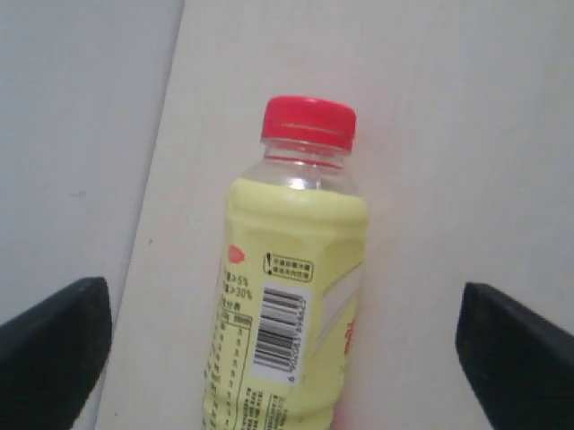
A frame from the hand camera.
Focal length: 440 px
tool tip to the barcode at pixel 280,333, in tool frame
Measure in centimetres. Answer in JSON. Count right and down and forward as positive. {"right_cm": -0.4, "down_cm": 3.6, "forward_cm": 3.7}
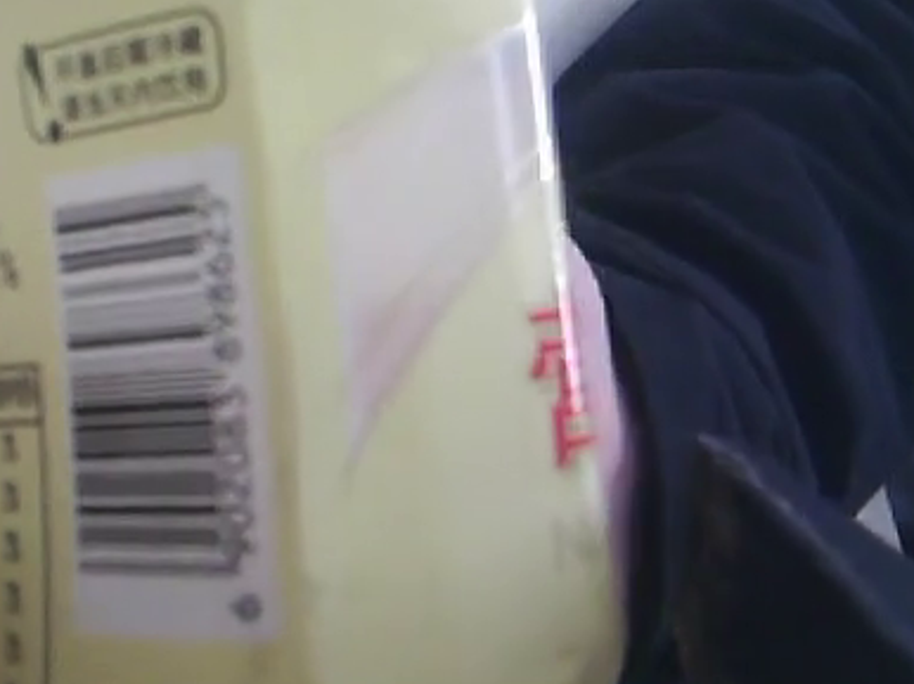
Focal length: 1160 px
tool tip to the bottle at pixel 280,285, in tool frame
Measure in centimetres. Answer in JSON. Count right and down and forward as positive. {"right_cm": -0.6, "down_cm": -3.7, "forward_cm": -2.5}
